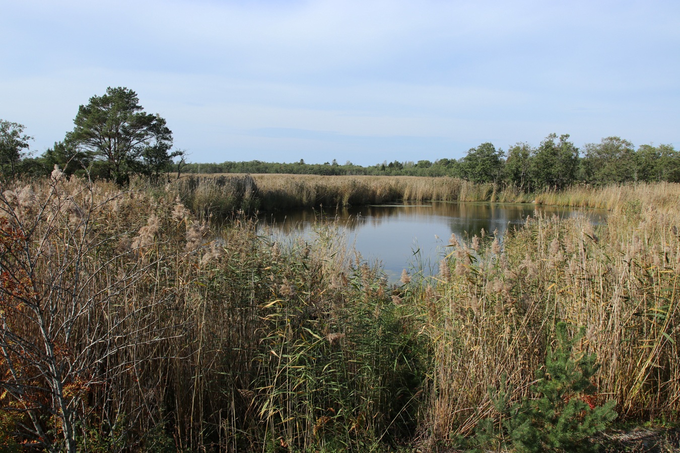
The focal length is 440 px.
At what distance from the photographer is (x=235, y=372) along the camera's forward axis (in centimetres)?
295

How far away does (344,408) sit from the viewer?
2.75 m

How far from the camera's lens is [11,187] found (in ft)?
25.1

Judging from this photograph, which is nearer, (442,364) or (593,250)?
(442,364)

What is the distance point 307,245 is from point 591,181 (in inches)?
1217

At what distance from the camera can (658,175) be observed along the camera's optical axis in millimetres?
24875

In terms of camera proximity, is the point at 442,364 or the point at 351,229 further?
the point at 351,229

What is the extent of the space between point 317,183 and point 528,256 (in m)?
20.5

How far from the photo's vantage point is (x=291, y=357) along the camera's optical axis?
9.02 ft

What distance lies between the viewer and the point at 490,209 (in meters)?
24.7

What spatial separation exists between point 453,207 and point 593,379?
917 inches

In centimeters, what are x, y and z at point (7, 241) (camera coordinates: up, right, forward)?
(-6, -130, 172)

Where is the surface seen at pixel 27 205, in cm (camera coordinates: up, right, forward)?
(17, -252, 354)

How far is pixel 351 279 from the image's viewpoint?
155 inches

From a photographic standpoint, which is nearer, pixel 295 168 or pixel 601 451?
pixel 601 451

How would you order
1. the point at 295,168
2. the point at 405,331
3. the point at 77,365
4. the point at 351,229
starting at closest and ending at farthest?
the point at 77,365 → the point at 405,331 → the point at 351,229 → the point at 295,168

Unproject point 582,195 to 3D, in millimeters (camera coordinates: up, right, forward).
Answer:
(1745, 13445, 24234)

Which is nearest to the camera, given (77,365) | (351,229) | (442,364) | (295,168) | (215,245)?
(77,365)

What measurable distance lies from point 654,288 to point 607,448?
4.06ft

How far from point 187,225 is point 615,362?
338cm

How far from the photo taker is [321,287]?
3.88 meters

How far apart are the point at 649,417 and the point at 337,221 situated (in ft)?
20.3

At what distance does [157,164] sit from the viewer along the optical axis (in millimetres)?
19609
